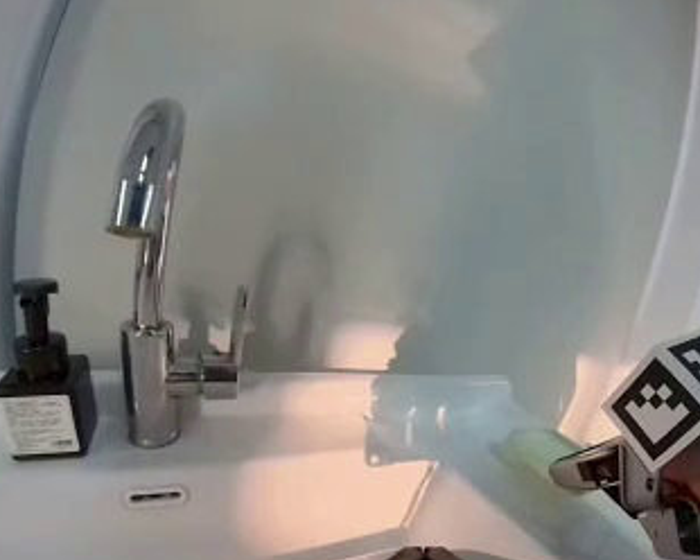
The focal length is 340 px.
Determine the distance from point <500, 373> to point <518, 152>. Answer in m.
Answer:
Approx. 0.488 meters
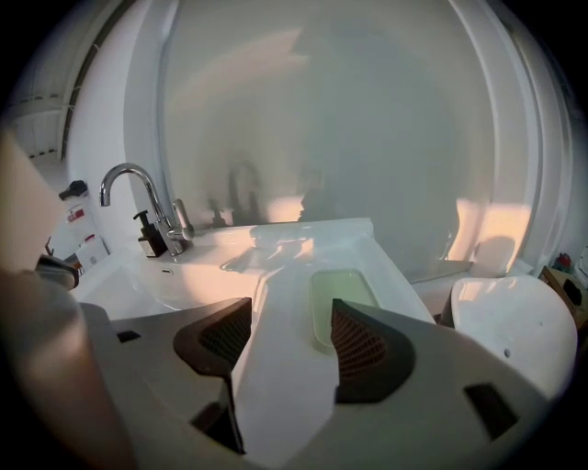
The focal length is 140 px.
Determine the distance from point <199, 262> to point <268, 156>. Answer in m.
Answer:
Approx. 0.355 meters
